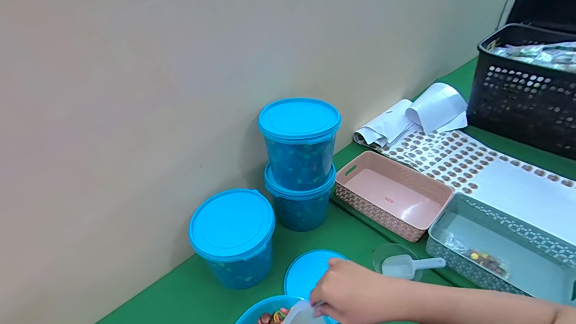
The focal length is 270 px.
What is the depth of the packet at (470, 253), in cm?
73.1
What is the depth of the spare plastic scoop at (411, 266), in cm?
70.2
